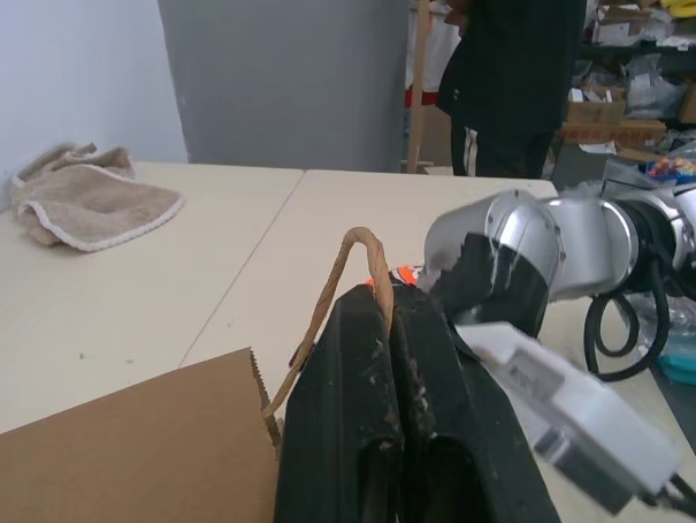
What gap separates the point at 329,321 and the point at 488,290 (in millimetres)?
137

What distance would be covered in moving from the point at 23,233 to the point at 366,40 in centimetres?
71.3

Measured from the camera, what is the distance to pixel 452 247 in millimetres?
223

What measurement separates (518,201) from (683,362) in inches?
10.61

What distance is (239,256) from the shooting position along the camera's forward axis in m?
0.513

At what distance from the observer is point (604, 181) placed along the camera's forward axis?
4.548 ft

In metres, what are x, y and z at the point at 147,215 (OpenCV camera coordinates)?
(-0.259, -0.059, 0.582)

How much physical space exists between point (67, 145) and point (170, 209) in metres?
0.226

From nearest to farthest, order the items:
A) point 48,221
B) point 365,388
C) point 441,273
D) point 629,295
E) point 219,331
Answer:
point 365,388 → point 441,273 → point 629,295 → point 219,331 → point 48,221

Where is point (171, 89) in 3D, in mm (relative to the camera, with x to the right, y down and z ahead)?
(-365, -357, 931)

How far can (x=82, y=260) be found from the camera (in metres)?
0.512

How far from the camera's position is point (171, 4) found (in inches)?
33.92

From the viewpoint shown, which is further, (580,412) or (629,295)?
(629,295)

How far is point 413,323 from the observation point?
71 mm

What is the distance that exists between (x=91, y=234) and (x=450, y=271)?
0.476 metres

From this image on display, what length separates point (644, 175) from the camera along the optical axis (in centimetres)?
133.6

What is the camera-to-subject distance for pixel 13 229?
57.5 cm

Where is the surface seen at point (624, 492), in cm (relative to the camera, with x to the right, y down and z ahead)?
(7.3, 6.1, 11.9)

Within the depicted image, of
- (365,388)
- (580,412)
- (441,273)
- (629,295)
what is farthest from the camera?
(629,295)

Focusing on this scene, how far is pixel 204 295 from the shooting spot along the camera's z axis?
1.483 feet

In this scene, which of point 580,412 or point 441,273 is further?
point 441,273

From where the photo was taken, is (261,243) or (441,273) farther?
(261,243)
